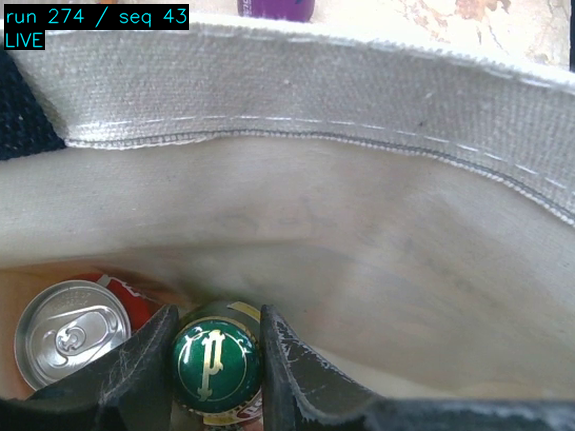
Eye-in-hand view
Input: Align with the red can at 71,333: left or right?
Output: The red can at 71,333? left.
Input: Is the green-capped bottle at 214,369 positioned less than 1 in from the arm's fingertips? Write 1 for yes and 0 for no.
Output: 0
